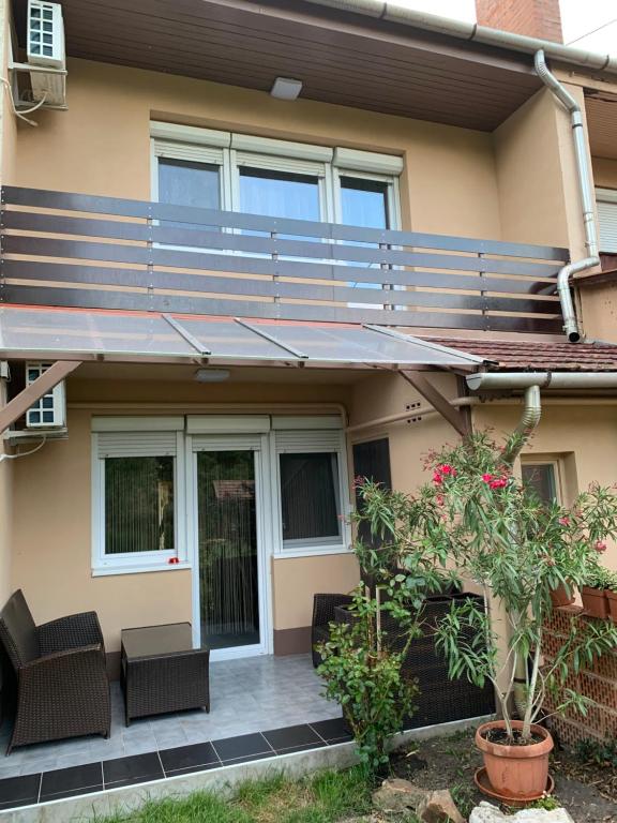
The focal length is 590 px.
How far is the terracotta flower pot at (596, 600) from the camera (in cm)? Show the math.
Edges: (594, 588), (594, 617)
Physical size ≈ 25.2 cm
Size in pixels = 617 - 588 = 29 px
Distance = focal length × physical size / size in pixels = 590 × 25.2 / 29 = 512.7 cm
